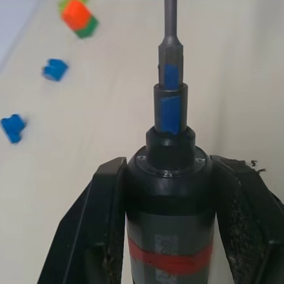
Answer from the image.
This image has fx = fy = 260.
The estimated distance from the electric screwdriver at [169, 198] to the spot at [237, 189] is 2.0 centimeters.
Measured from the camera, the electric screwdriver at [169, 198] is 7.6 centimeters away.
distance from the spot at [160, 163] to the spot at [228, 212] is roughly 2.6 centimeters
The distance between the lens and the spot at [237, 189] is 7.0 centimeters.
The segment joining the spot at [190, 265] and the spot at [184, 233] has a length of 1.5 centimeters.
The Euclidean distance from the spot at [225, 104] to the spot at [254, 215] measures 18.6 centimeters.
